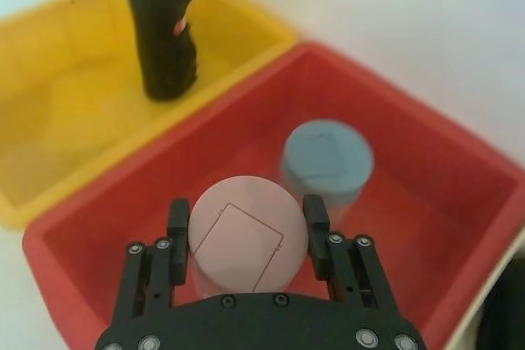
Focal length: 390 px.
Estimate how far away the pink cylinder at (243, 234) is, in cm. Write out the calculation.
Actual size ≈ 4.7 cm
Endpoints: (188, 234), (307, 234)
Size in the image = 307 - 188 = 119 px
Distance from the camera = focal length × actual size / size in the image = 390 × 4.7 / 119 = 15.4 cm
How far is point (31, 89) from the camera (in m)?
0.423
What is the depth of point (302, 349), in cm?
9.6
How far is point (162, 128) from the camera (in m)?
0.309
